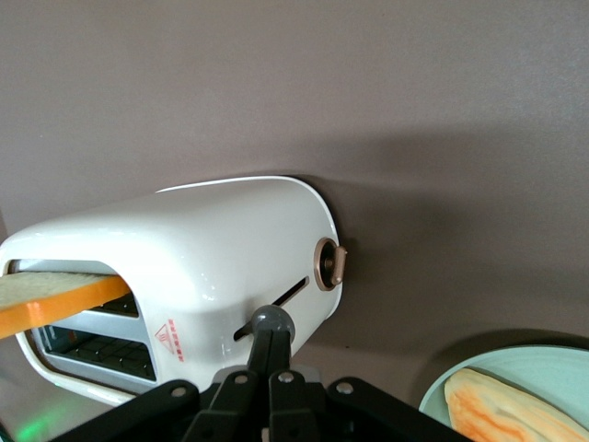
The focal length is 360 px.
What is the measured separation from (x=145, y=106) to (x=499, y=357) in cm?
39.6

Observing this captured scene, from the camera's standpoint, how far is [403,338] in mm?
300

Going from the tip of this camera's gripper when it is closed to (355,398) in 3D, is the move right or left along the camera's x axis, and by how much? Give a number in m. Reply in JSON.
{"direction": "right", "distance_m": 0.026}

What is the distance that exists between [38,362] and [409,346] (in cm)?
29.4

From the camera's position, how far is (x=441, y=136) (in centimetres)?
24.9

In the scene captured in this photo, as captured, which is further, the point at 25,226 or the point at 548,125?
the point at 25,226

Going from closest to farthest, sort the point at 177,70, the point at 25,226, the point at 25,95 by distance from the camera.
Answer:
the point at 177,70 → the point at 25,95 → the point at 25,226

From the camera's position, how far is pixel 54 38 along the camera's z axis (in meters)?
0.415

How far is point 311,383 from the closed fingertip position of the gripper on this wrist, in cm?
4.9

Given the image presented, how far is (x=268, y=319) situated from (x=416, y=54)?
0.202 m

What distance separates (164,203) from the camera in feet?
0.737

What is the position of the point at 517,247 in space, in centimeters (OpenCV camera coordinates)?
(15.1, 1.8, 24.3)

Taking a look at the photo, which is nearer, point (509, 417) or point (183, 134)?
point (509, 417)

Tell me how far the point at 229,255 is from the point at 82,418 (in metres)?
0.669

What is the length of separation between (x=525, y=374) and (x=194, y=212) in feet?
0.842

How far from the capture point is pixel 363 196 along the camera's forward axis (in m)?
0.286

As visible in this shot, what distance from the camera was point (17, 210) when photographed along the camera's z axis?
558mm

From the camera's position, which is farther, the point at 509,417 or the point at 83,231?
the point at 509,417

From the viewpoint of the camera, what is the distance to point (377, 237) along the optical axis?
28.9 centimetres

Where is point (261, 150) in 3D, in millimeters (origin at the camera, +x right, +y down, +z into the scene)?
(-33, -64, 319)

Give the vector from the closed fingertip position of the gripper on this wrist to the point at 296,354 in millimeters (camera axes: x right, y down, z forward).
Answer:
(8, 81, 205)

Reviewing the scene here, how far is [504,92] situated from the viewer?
8.86 inches

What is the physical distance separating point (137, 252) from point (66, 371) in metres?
0.152

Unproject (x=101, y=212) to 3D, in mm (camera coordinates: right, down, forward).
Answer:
(-127, -6, 227)

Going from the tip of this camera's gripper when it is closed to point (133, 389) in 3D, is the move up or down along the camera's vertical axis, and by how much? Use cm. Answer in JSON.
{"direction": "down", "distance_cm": 5.3}

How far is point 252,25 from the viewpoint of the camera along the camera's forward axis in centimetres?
29.5

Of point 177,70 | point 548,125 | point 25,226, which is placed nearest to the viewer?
point 548,125
